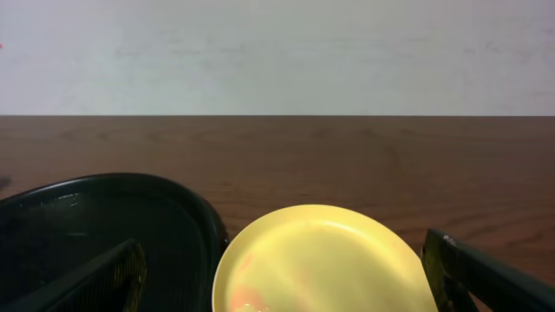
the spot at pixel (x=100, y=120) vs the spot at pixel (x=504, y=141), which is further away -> My answer is the spot at pixel (x=100, y=120).
